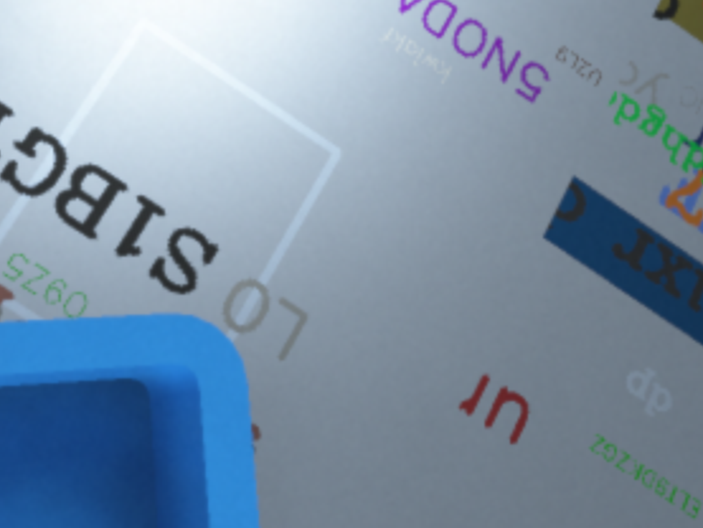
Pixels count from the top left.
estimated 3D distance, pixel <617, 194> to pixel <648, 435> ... 2 inches
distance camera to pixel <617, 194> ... 10 inches
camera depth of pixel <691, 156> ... 10 inches
